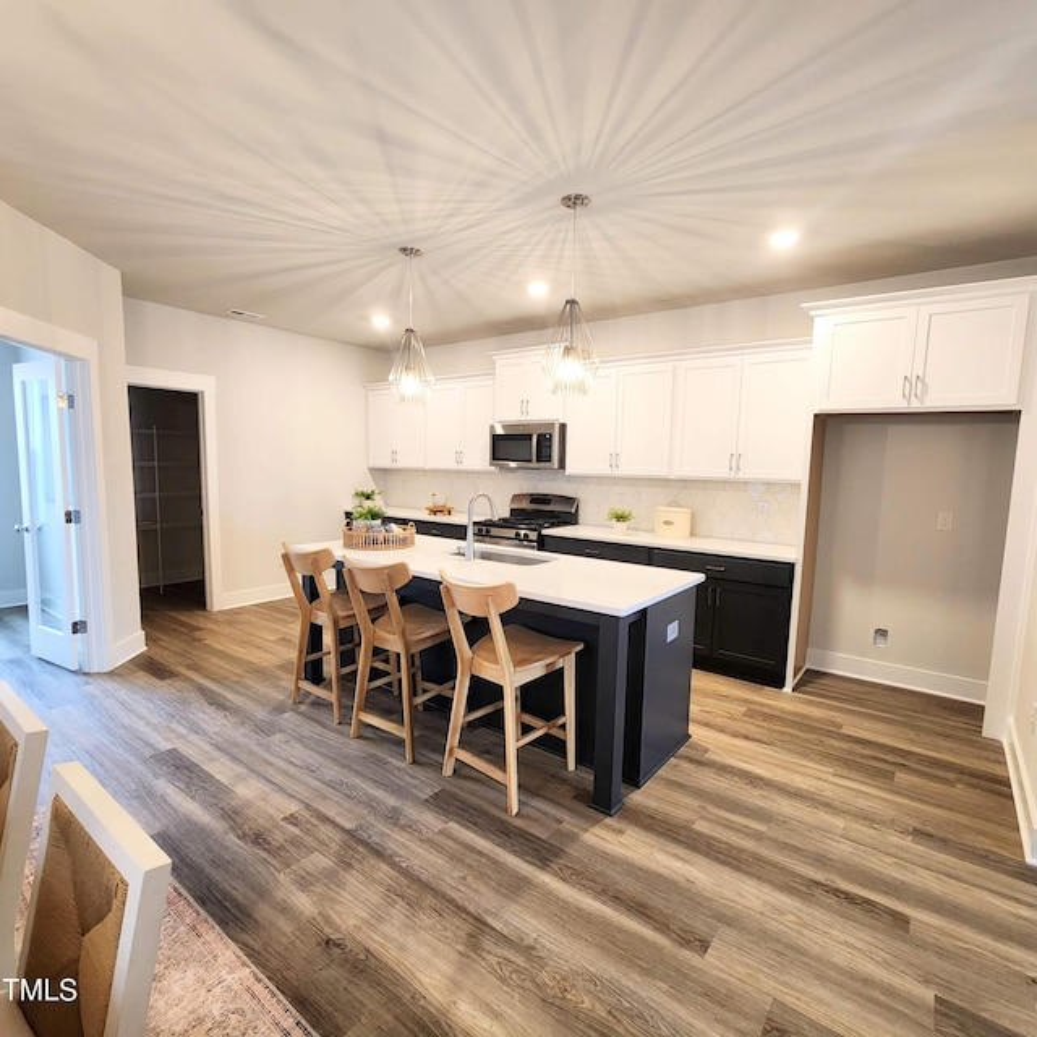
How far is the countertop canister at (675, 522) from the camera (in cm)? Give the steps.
Edges: (654, 522), (691, 522)
True size: about 30.8 cm
Apparent size = 691 - 654 = 37 px
Focal length: about 580 px
Depth = focal length * true size / apparent size = 580 * 30.8 / 37 = 482.8 cm
